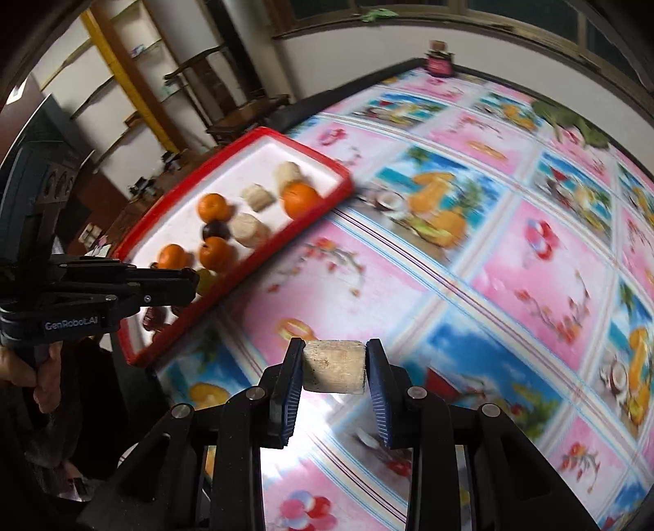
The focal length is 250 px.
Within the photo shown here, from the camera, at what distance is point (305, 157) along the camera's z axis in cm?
27.5

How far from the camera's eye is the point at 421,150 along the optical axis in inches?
10.22

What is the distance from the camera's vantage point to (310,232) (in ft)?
0.78

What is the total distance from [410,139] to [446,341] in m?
0.25

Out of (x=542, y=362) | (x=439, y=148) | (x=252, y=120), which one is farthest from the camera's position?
(x=252, y=120)

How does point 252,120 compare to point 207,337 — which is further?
point 252,120

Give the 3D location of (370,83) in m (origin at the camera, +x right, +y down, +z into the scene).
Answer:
(0.075, -0.407, 0.398)

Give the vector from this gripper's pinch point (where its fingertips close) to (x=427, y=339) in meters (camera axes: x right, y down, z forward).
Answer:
(0.066, 0.005, 0.037)

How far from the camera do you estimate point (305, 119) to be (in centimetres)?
36.4

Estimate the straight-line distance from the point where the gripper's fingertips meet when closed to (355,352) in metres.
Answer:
0.02

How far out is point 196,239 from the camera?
267mm

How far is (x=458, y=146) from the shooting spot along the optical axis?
0.25m

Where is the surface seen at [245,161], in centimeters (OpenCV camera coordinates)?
(-13.1, -17.6, 32.6)

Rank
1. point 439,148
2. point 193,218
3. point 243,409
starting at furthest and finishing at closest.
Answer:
point 193,218
point 439,148
point 243,409

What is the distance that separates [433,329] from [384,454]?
0.311 ft

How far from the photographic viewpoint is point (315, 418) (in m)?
0.16

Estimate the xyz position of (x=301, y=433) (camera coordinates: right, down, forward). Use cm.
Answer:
(-2.3, 10.8, 15.4)

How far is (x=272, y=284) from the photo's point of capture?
21.9 cm

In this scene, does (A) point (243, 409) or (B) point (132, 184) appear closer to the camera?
(A) point (243, 409)

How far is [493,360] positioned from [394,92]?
0.46 m

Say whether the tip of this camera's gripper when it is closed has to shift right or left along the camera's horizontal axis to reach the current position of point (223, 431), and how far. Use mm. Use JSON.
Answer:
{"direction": "left", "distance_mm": 32}

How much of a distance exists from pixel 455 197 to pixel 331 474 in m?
0.26

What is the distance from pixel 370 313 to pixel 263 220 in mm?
150

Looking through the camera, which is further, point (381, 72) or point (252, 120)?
point (252, 120)

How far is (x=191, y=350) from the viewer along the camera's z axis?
8.14 inches

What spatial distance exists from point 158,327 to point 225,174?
0.759 feet

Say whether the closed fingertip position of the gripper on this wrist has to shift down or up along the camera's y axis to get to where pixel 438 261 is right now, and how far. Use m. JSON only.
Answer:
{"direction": "up", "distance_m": 0.052}
